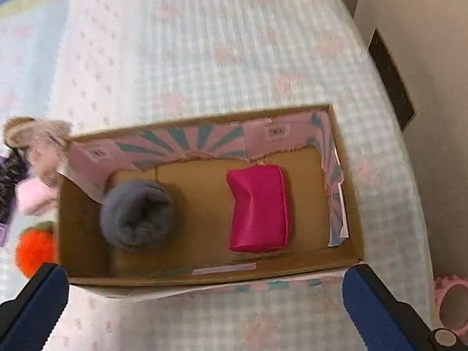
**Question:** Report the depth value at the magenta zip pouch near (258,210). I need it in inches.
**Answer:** About 14.0 in.

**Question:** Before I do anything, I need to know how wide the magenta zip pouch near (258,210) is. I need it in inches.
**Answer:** About 2.6 in.

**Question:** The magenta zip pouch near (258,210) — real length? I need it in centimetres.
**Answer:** About 10.1 cm.

